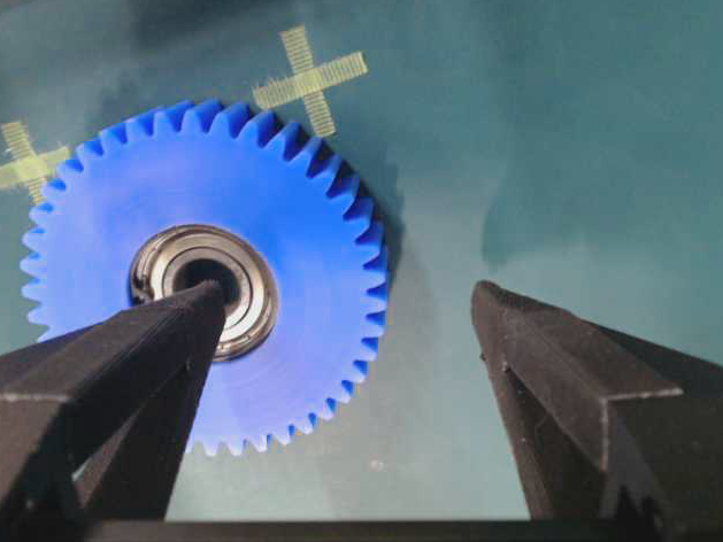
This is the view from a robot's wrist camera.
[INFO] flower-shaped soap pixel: No flower-shaped soap in this image.
[INFO] est. distance pixel (x=109, y=308) to the gear at (x=304, y=260): 4.7 centimeters.
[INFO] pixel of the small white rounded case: Not in view.
